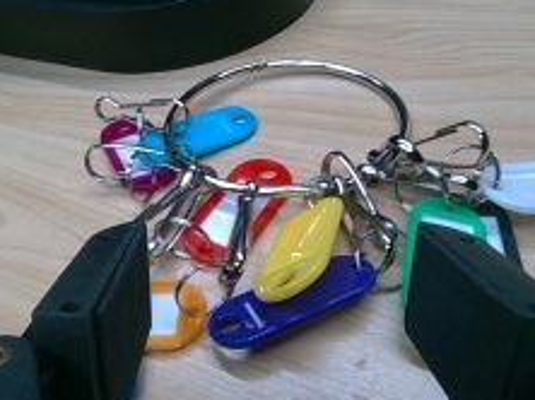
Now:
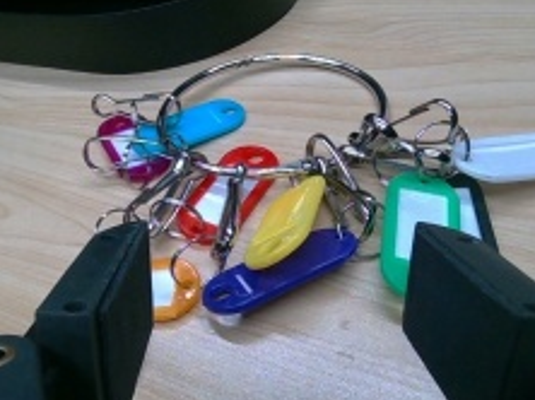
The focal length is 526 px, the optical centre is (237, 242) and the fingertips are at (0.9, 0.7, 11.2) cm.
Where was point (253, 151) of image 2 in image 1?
[265, 165]
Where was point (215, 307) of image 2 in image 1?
[222, 339]
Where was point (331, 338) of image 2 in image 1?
[346, 378]
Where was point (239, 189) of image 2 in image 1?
[250, 208]
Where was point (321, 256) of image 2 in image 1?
[338, 290]
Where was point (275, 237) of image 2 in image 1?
[289, 266]
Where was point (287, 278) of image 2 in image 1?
[302, 311]
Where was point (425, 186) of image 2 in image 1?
[450, 214]
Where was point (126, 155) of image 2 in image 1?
[131, 165]
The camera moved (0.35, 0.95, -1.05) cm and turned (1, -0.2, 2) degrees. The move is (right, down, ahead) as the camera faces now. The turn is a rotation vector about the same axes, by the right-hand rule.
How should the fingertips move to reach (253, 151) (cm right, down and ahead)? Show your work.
Same point in image 1: (265, 165)
Lens distortion: small
Corrected for the turn = (265, 165) rotated by (-1, 0.2, -2) degrees = (264, 173)
Shift in y = 173 - 151 = 22 px
Pixels from centre = 173 - 242 = -69 px
Depth = (focal length * move down - pixels from centre * move ahead) / shift = (526 * 0.95 - (-69) * (-1.05)) / 22 = (499.7 - 72.45) / 22 = 427.25 / 22 = 19.4 cm
Right of the camera = (x - centre x) * depth / focal length = (253 - 237) * 19.4 / 526 = 0.6 cm
Down from the camera = (y - centre y) * depth / focal length = (151 - 242) * 19.4 / 526 = -3.4 cm
From the fingertips = (right, down, depth) - fingertips = (0.6, -3.4, 19.4) - (0.9, 0.7, 11.2) = (-0.3, -4.1, 8.2) cm
Between the fingers? no
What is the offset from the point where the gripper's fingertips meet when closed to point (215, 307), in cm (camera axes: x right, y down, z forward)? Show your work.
Same point in image 1: (222, 339)
Lens distortion: small
Corrected for the turn = (222, 339) rotated by (-1, 0.2, -2) degrees = (227, 349)
Shift in y = 349 - 307 = 42 px
Pixels from centre = 349 - 242 = 107 px
Depth = (focal length * move down - pixels from centre * move ahead) / shift = (526 * 0.95 - 107 * (-1.05)) / 42 = (499.7 - (-112.35)) / 42 = 612.05 / 42 = 14.6 cm
Right of the camera = (x - centre x) * depth / focal length = (215 - 237) * 14.6 / 526 = -0.6 cm
Down from the camera = (y - centre y) * depth / focal length = (307 - 242) * 14.6 / 526 = 1.8 cm
From the fingertips = (right, down, depth) - fingertips = (-0.6, 1.8, 14.6) - (0.9, 0.7, 11.2) = (-1.5, 1.1, 3.4) cm
Between the fingers? no
